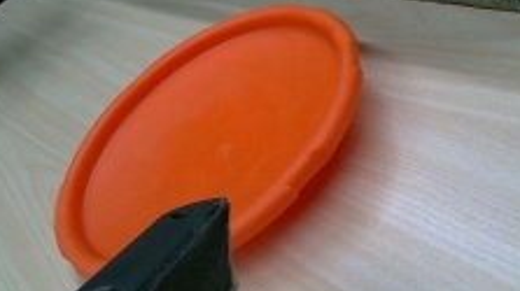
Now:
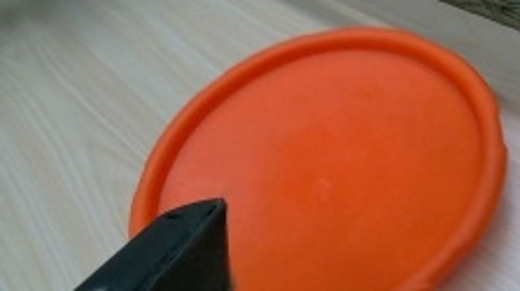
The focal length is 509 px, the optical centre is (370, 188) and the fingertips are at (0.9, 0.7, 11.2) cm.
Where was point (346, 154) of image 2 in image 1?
[244, 120]
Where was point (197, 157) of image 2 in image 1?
[118, 152]
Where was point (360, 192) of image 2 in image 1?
[255, 146]
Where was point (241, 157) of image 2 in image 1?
[157, 144]
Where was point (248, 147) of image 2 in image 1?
[163, 135]
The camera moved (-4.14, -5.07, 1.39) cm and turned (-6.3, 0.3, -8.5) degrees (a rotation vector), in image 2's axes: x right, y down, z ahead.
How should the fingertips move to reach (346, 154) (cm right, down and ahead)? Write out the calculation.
Match in image 1: (244, 120)
Lens distortion: small
Without the rotation = (244, 120) rotated by (6.3, -0.3, 8.5) degrees = (254, 43)
Disparity in y = 43 − 154 = -111 px
Pixels from centre = 43 − 188 = -145 px
Depth = (focal length × move down − pixels from centre × move ahead) ÷ disparity = (509 × (-5.07) − (-145) × 1.39) ÷ (-111) = (-2580.63 − (-201.55)) ÷ (-111) = -2379.08 ÷ (-111) = 21.4 cm
Right of the camera = (x − centre x) × depth ÷ focal length = (346 − 370) × 21.4 ÷ 509 = -1.0 cm
Down from the camera = (y − centre y) × depth ÷ focal length = (154 − 188) × 21.4 ÷ 509 = -1.4 cm
Offset = (right, down, depth) − fingertips = (-1.0, -1.4, 21.4) − (0.9, 0.7, 11.2) = (-1.9, -2.1, 10.2) cm
Is that point where the fingertips would close? no
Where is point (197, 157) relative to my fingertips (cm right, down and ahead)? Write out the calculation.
Match in image 1: (118, 152)
Lens distortion: small
Without the rotation = (118, 152) rotated by (6.3, -0.3, 8.5) degrees = (123, 57)
Disparity in y = 57 − 157 = -100 px
Pixels from centre = 57 − 188 = -131 px
Depth = (focal length × move down − pixels from centre × move ahead) ÷ disparity = (509 × (-5.07) − (-131) × 1.39) ÷ (-100) = (-2580.63 − (-182.09)) ÷ (-100) = -2398.54 ÷ (-100) = 24.0 cm
Right of the camera = (x − centre x) × depth ÷ focal length = (197 − 370) × 24.0 ÷ 509 = -8.2 cm
Down from the camera = (y − centre y) × depth ÷ focal length = (157 − 188) × 24.0 ÷ 509 = -1.5 cm
Offset = (right, down, depth) − fingertips = (-8.2, -1.5, 24.0) − (0.9, 0.7, 11.2) = (-9.1, -2.2, 12.8) cm
Is that point where the fingertips would close? no
